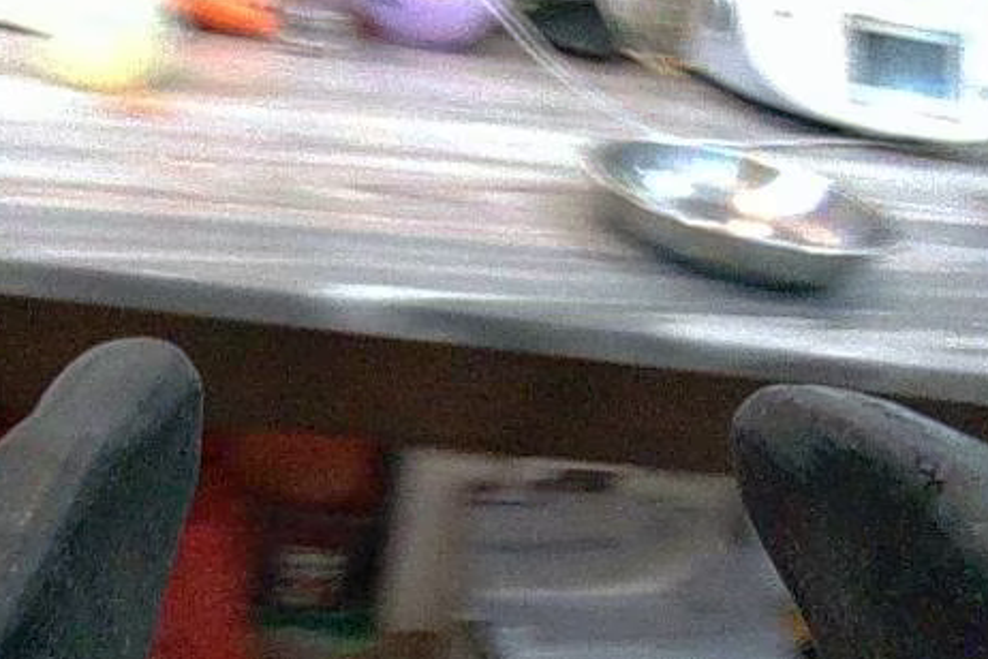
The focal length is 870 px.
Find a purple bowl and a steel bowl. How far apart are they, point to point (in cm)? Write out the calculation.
Purple bowl: pixel (420, 1), depth ≈ 74.8 cm
Steel bowl: pixel (766, 247), depth ≈ 38.7 cm
Gap in the image plane ≈ 29.9 cm
Depth gap = 74.8 − 38.7 = 36.1 cm
Distance = √(gap in the image plane² + depth gap²) = √(29.9² + 36.1²) = 46.9 cm
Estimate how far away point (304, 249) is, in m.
0.365
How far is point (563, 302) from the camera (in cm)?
36.0
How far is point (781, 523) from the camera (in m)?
0.095
